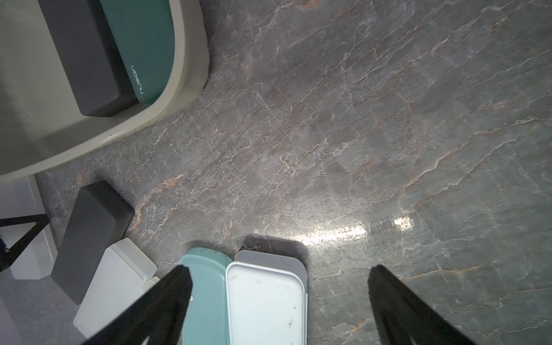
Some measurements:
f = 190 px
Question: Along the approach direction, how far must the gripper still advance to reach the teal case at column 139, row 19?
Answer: 154 mm.

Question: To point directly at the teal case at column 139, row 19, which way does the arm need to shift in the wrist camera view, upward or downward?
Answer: Up.

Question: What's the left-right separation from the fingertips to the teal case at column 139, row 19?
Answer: 130 mm left.

